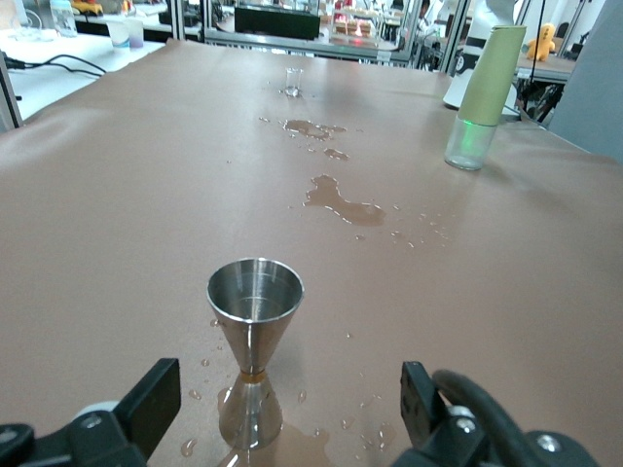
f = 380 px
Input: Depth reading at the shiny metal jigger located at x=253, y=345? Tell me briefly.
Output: Around 18.3 cm.
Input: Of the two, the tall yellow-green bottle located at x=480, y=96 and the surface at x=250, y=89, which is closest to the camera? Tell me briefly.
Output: Going with the tall yellow-green bottle located at x=480, y=96.
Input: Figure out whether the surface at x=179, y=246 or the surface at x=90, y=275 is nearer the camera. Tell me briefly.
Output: The surface at x=90, y=275 is nearer.
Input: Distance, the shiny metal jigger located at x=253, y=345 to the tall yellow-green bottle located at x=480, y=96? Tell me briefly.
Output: Straight line: 62.2 cm.
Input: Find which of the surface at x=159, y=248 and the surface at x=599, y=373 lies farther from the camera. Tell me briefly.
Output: The more distant is the surface at x=159, y=248.
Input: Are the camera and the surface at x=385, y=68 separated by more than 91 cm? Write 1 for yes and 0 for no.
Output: 1
